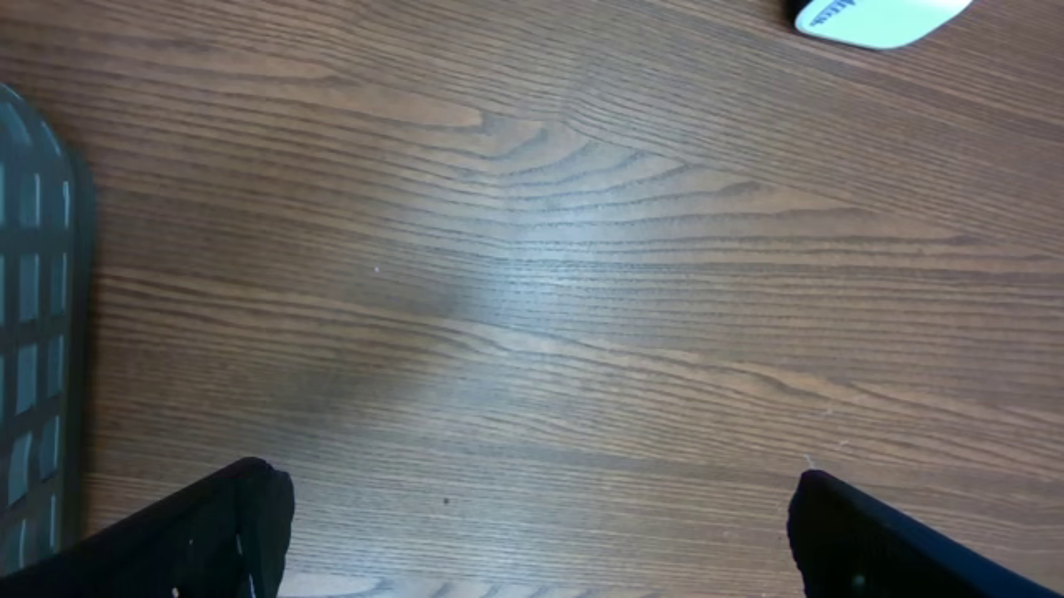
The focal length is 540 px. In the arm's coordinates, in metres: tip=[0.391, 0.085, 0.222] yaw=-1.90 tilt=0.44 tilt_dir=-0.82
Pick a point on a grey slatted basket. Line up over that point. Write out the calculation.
Grey slatted basket: at (45, 183)
Spot straight below the gripper: (447, 331)
Gap right in the picture ≈ -0.168 m
Gap up in the picture ≈ 0.072 m
Picture right, in the arm's axes = (cos(yaw), sin(yaw)) = (cos(-1.90), sin(-1.90)) = (-0.323, -0.946)
Picture up, in the arm's axes = (-sin(yaw), cos(yaw)) = (0.946, -0.323)
Move = gap right * picture right + gap up * picture up = -0.168 * (-0.323, -0.946) + 0.072 * (0.946, -0.323) = (0.122, 0.136) m
New position = tip + move = (0.391, 0.085) + (0.122, 0.136) = (0.513, 0.221) m
Distance to move = sqrt(0.122^2 + 0.136^2) = 0.183 m
Lined up to begin with (within 0.02 m)? 0.183 >= 0.02, so no
